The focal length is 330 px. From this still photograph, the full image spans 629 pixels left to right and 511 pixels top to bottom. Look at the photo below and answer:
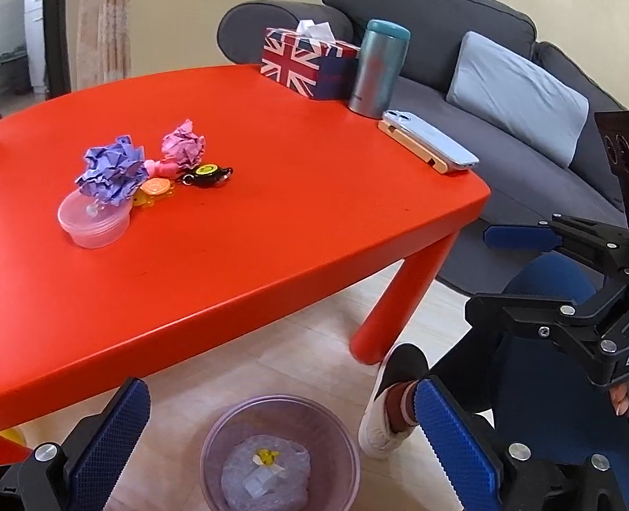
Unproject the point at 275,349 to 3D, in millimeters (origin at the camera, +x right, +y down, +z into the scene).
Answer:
(-83, 205, 703)

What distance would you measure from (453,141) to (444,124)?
0.336 metres

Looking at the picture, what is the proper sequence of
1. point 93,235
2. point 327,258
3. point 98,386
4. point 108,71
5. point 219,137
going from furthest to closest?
point 108,71 → point 219,137 → point 327,258 → point 93,235 → point 98,386

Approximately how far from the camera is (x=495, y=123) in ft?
2.909

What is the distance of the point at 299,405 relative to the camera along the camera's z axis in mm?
431

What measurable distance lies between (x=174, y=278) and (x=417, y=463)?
0.642 metres

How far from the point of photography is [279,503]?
0.443 metres

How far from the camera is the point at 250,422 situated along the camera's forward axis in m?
0.459

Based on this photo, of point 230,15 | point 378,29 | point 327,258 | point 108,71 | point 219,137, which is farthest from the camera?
point 108,71

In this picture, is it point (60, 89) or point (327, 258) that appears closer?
point (327, 258)

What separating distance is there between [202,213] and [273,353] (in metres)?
0.508

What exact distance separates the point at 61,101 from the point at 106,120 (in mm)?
171

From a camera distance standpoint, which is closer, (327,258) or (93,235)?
(93,235)

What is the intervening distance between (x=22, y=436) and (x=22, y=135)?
56.9 centimetres

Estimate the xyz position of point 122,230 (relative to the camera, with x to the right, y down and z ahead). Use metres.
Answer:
(-0.141, -0.022, 0.216)

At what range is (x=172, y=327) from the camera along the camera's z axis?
179 mm

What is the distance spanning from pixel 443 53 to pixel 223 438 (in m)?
1.226

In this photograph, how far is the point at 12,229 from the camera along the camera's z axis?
0.195 metres

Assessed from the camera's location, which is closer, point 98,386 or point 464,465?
point 464,465

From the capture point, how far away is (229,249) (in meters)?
0.230

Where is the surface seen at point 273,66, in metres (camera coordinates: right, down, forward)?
(-0.066, -0.344, 0.528)

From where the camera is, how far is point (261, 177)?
302 mm

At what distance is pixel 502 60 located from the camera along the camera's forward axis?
0.781 meters
